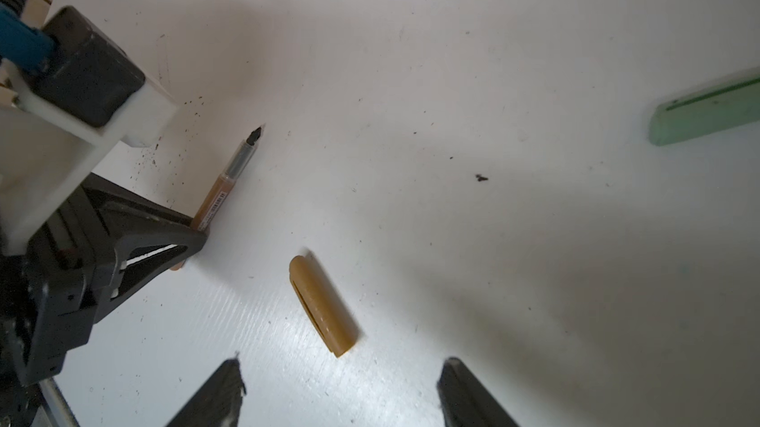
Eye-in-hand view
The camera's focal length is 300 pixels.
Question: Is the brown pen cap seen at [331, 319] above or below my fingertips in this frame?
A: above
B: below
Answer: A

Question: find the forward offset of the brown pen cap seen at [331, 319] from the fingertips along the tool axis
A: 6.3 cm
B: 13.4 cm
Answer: A

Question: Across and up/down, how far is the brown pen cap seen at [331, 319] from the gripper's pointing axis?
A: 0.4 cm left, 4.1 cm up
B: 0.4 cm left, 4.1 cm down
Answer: B

